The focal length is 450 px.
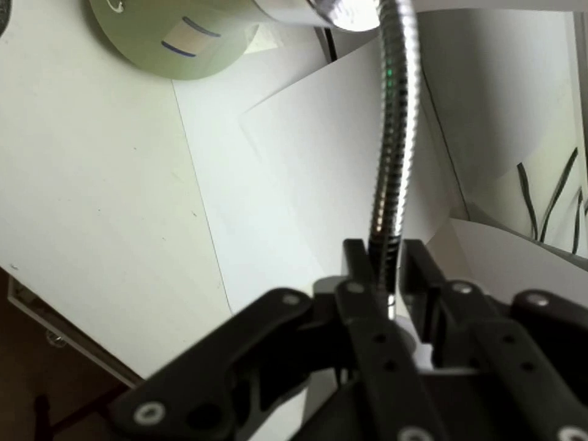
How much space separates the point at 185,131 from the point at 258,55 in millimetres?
99

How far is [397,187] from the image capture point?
0.496ft

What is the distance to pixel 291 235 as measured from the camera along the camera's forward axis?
1.720 feet

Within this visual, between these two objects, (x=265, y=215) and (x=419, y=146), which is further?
(x=419, y=146)

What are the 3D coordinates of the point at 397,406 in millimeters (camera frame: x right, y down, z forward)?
(17, 31, 75)

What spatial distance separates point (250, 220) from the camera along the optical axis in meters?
0.490

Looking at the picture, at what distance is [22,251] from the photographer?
395 millimetres

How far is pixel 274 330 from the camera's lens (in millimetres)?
108

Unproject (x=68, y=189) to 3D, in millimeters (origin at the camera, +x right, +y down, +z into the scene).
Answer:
(-195, -27, 394)

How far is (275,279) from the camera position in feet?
1.761

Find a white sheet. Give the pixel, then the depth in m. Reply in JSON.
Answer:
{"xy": [248, 215], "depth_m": 0.488}

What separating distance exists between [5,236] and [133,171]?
0.118 m

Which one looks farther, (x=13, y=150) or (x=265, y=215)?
(x=265, y=215)

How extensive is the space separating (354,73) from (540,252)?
11.90 inches

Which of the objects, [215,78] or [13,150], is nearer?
[13,150]

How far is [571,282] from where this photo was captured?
0.504m

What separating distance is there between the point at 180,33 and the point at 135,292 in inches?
10.59

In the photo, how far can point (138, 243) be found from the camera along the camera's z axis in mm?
441
